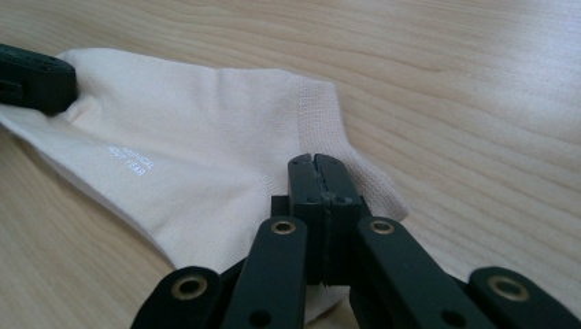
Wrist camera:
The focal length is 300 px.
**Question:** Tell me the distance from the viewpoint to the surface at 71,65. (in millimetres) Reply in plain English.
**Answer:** The surface at 71,65 has a depth from the camera of 160 mm.

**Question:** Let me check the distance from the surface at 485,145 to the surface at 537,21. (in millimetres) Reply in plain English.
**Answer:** The Euclidean distance from the surface at 485,145 to the surface at 537,21 measures 83 mm.

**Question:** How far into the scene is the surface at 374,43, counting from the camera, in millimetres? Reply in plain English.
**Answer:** The surface at 374,43 has a depth from the camera of 155 mm.

